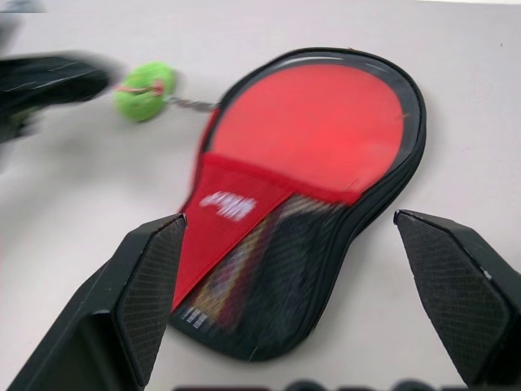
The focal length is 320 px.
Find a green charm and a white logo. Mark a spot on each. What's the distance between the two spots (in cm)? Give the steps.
Green charm: pixel (142, 97), depth ≈ 31.7 cm
White logo: pixel (234, 207), depth ≈ 22.2 cm
Gap across the image ≈ 14.4 cm
Depth gap = 31.7 − 22.2 = 9.5 cm
Straight-line distance = √(gap across the image² + depth gap²) = √(14.4² + 9.5²) = 17.3 cm
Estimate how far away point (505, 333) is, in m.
0.06
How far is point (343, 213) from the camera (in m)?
0.20
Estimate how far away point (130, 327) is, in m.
0.06
